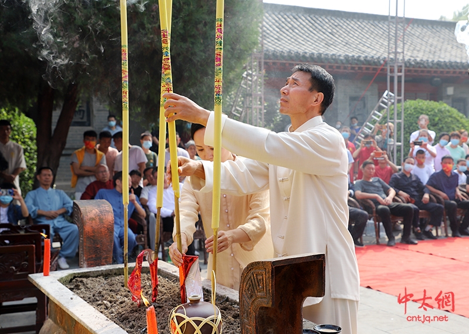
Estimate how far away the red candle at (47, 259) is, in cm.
315.6
